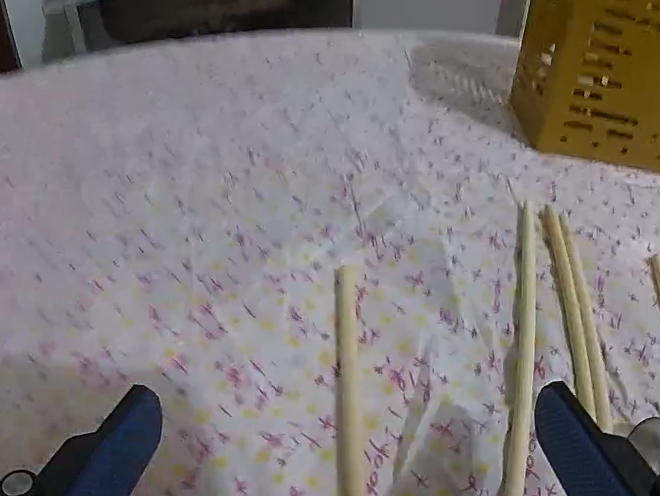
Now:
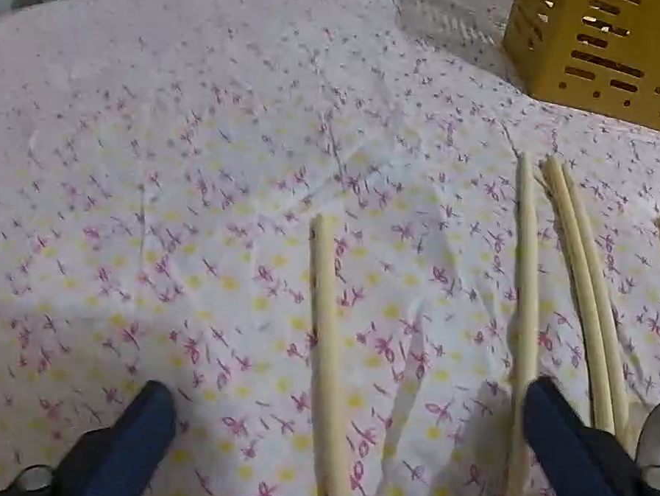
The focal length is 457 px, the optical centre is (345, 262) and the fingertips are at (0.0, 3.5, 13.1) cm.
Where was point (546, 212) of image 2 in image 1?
[543, 257]
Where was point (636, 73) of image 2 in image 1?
[631, 122]
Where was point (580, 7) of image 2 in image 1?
[576, 64]
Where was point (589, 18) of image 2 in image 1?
[585, 74]
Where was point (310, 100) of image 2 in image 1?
[333, 163]
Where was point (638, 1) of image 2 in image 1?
[629, 54]
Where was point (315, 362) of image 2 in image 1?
[339, 389]
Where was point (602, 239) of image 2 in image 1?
[594, 280]
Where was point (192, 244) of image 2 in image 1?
[233, 291]
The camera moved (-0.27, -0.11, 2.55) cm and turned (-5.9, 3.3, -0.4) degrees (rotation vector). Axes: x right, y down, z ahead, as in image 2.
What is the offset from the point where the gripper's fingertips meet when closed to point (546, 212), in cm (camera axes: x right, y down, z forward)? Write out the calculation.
In image 1: (543, 257)
Lens distortion: large, but it has little effect on this depth
Without the rotation = (543, 257) rotated by (5.9, -3.3, 0.4) degrees = (514, 212)
Parallax in x = 514 - 546 = -32 px
Pixels from centre = 514 - 345 = 169 px
Depth = (focal length * move right - pixels from centre * move ahead) / parallax = (457 * (-0.27) - 169 * 2.55) / (-32) = (-123.39 - 430.95) / (-32) = -554.34 / (-32) = 17.3 cm
Right of the camera ~ 8.2 cm
Down from the camera ~ -2.0 cm
From the fingertips = (right, down, depth) - fingertips = (8.2, -2.0, 17.3) - (0.0, 3.5, 13.1) = (8.2, -5.5, 4.2) cm
Would closing now pinch that exact spot? no
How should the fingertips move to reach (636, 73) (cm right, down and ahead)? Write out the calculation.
In image 1: (631, 122)
Lens distortion: too large to triangulate
Estimated depth ~ 20.3 cm
Right of the camera ~ 16.5 cm
Down from the camera ~ -10.7 cm
From the fingertips = (right, down, depth) - fingertips = (16.5, -10.7, 20.3) - (0.0, 3.5, 13.1) = (16.5, -14.2, 7.2) cm
Would closing now pinch that exact spot? no
